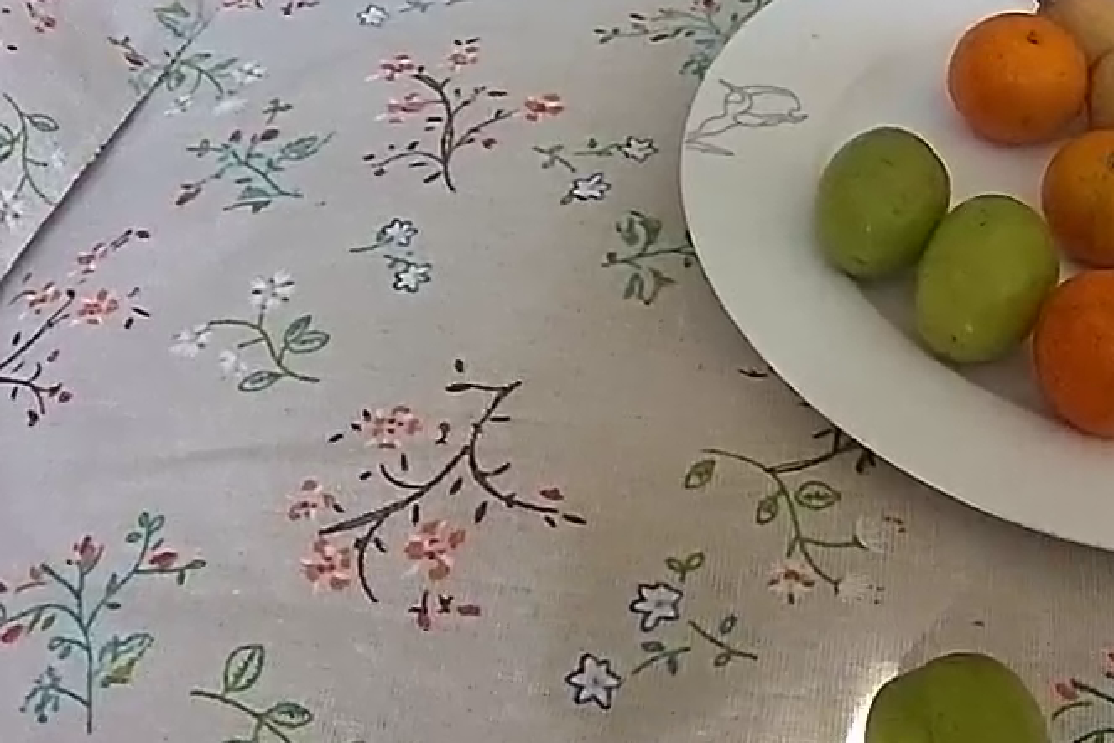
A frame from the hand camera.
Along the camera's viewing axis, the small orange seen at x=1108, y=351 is 9 inches out.
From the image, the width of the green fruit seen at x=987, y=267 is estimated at 1 inch.
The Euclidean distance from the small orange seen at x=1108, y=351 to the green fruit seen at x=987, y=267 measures 1 inch.
